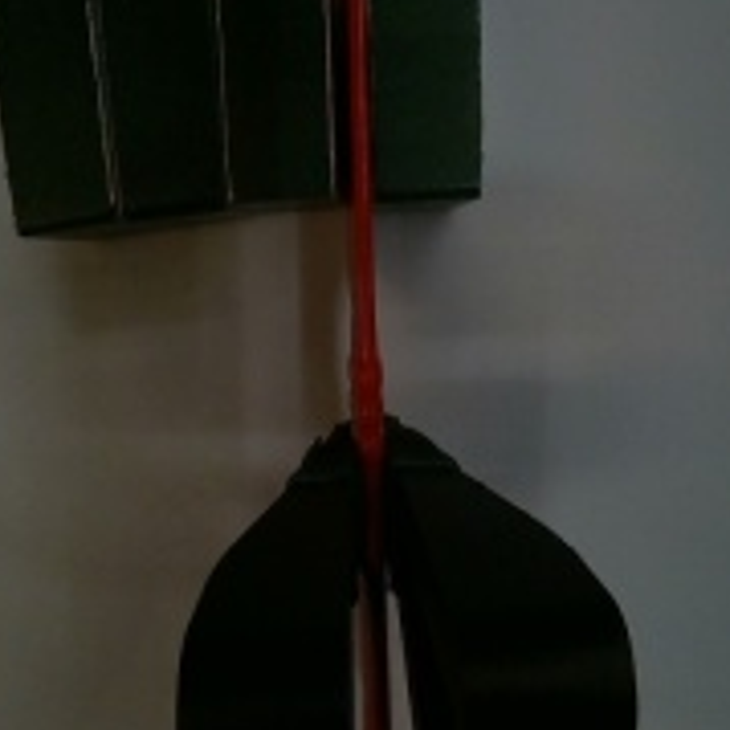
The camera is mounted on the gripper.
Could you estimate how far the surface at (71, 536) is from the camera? 164 mm
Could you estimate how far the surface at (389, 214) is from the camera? 155 mm
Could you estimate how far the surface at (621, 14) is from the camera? 149 mm
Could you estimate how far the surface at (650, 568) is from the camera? 163 mm
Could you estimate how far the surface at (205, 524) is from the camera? 163 mm
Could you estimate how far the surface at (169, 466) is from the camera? 162 mm
